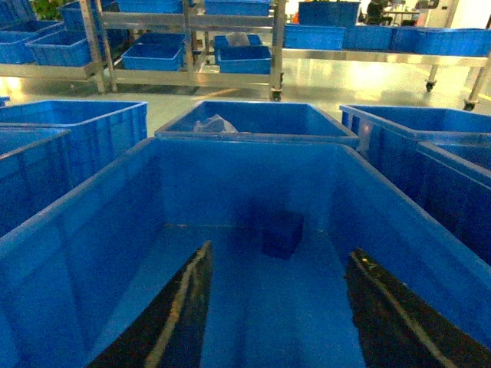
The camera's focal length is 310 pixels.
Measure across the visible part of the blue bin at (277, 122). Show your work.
Actual size ≈ 34.7 cm
Edge pixels: (179, 117), (343, 126)
Apparent size = √((343 - 179)² + (126 - 117)²) = 164 px
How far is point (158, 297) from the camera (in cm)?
7.7
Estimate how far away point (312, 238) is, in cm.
50.4
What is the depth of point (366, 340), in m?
0.085
